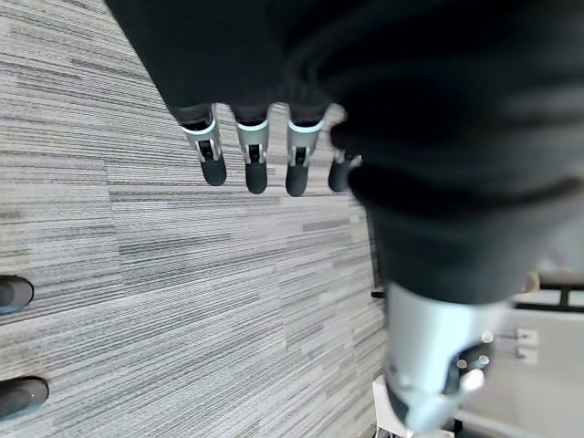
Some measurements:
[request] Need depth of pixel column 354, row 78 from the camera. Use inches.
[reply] ~2.1 in.
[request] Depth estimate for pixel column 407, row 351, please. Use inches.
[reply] ~3.6 in.
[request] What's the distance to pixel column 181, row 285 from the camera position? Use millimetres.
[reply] ~667 mm.
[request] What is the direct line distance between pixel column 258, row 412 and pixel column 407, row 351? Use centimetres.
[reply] ~86.7 cm.
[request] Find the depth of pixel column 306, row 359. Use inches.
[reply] ~37.6 in.
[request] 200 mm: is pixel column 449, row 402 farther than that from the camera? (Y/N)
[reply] N.
